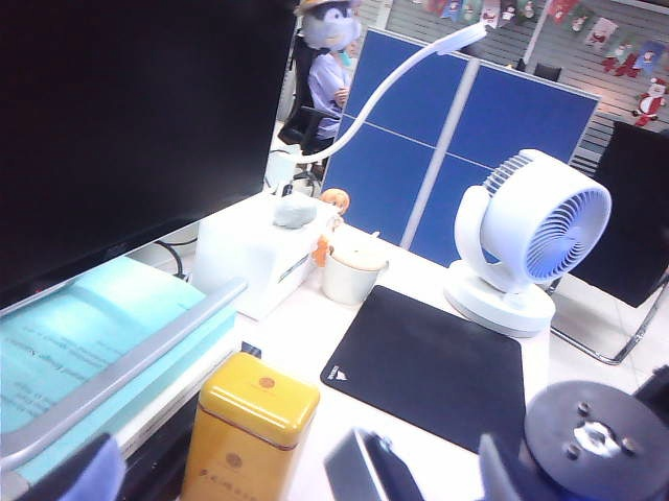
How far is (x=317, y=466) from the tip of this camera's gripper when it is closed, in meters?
0.429

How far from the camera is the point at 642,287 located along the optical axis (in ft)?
7.834

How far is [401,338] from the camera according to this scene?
733 millimetres

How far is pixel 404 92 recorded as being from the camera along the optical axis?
255.8 cm

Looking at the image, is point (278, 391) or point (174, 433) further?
point (174, 433)

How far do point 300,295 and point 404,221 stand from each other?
6.746 feet

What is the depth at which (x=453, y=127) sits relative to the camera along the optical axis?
2508mm

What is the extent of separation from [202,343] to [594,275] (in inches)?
100.14

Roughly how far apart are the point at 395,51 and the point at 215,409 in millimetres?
2427

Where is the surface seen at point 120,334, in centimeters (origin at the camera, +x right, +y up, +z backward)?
(-20.3, -7.5, -43.4)

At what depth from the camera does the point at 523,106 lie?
2.344 meters

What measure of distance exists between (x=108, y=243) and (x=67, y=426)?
13.7cm

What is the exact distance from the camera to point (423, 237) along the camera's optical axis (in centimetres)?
274.3

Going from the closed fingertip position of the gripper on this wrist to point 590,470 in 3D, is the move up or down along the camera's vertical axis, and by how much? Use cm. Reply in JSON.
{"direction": "down", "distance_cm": 6.3}

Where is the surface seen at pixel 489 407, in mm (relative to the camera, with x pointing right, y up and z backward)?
(197, -210, -643)

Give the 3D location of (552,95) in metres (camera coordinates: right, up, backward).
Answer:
(0.998, 0.749, -2.278)

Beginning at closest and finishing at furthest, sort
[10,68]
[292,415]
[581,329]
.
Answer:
1. [10,68]
2. [292,415]
3. [581,329]

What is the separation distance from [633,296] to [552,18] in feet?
10.619

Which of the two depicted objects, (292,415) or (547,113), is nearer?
(292,415)

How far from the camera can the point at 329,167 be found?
9.370 feet

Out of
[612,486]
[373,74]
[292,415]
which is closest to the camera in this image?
[612,486]

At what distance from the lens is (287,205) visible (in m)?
0.693

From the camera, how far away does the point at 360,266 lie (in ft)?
2.459

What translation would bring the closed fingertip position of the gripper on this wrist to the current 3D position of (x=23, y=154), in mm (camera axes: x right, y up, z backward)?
(-177, 94, -182)

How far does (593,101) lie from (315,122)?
167.4 centimetres

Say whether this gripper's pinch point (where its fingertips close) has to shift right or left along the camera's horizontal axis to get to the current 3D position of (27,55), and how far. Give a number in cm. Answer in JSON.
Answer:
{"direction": "left", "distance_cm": 16.1}

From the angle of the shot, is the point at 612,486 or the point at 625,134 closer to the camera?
the point at 612,486
